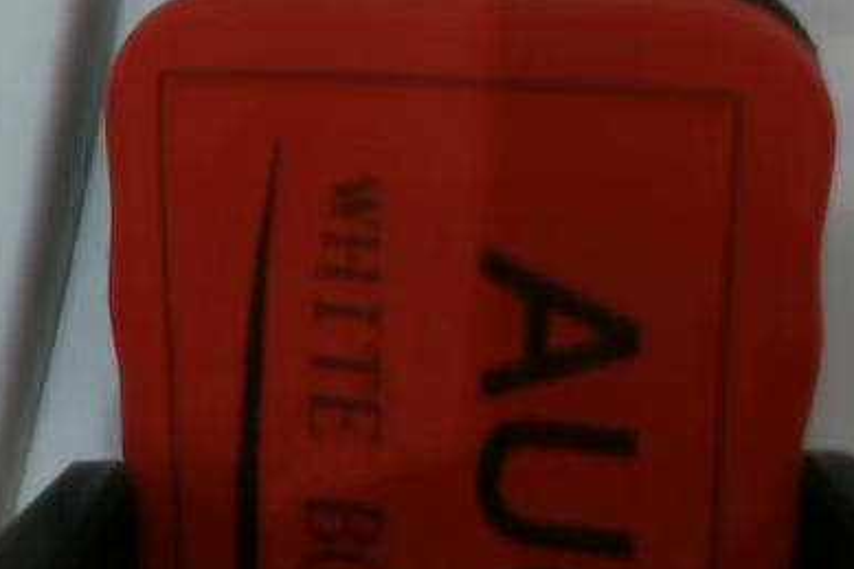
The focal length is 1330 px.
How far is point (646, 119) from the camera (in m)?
0.088
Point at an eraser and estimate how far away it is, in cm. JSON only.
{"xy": [473, 348], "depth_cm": 9.2}
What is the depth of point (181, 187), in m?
0.093
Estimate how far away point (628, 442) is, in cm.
9.2
